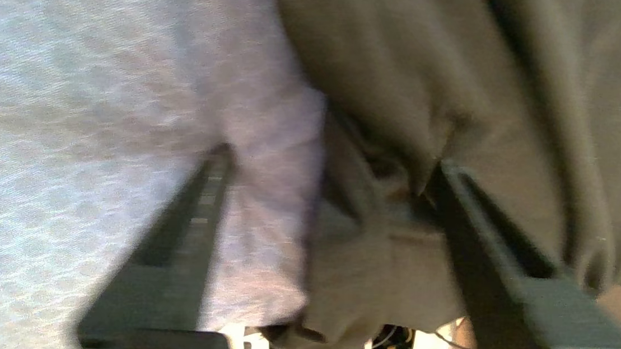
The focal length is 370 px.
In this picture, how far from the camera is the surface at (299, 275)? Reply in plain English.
Approximately 139 mm.
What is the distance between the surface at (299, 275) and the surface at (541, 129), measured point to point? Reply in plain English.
I get 103 mm.
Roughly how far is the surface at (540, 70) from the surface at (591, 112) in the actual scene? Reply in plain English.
52 mm or so.
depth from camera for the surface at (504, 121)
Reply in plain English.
Approximately 126 mm.
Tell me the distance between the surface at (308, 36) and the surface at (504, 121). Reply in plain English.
Approximately 73 mm.
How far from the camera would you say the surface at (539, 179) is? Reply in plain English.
Estimated at 141 mm.
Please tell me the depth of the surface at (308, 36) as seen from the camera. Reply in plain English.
109 mm from the camera.
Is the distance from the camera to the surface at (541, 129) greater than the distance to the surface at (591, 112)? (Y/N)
N
